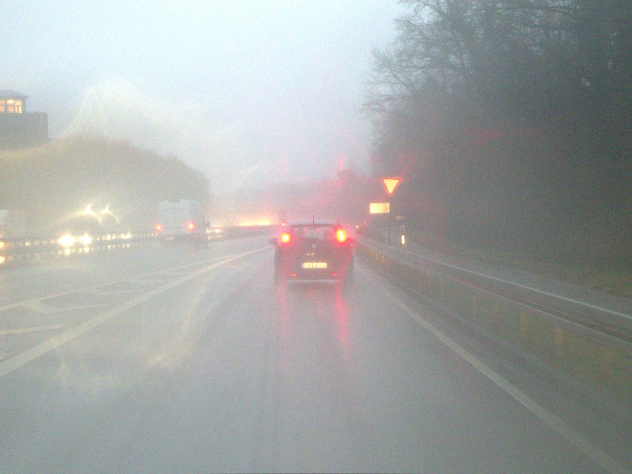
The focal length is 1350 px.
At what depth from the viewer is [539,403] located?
36.6ft

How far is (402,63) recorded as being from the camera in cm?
4763

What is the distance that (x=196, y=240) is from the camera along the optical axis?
72.7 metres

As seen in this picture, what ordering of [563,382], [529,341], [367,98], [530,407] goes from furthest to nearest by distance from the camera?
[367,98] > [529,341] > [563,382] > [530,407]

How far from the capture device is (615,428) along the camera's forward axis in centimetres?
1000

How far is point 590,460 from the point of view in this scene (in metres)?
8.67

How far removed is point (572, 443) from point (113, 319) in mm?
11793

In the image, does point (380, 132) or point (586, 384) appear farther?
point (380, 132)

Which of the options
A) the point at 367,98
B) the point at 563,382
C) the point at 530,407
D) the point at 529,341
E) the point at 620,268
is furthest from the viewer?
the point at 367,98

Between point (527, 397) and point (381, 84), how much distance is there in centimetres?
3684

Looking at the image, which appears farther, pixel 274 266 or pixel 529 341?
pixel 274 266

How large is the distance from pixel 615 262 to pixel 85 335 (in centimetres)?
1778

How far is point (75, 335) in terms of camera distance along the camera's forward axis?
695 inches

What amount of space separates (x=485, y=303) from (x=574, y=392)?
23.3 feet

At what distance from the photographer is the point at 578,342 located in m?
15.5

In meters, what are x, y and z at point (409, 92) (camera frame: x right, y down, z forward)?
(3.29, -5.07, 47.94)

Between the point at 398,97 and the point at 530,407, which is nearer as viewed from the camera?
the point at 530,407

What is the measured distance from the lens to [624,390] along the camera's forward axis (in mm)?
11162

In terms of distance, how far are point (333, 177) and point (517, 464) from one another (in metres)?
39.5

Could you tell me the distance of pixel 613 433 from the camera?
9719mm

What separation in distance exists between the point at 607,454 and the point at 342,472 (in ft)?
6.29

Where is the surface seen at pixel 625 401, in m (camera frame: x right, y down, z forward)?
(2.51, 1.32, 10.97)

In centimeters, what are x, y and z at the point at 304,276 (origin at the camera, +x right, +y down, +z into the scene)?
(-22, 79, 2700)
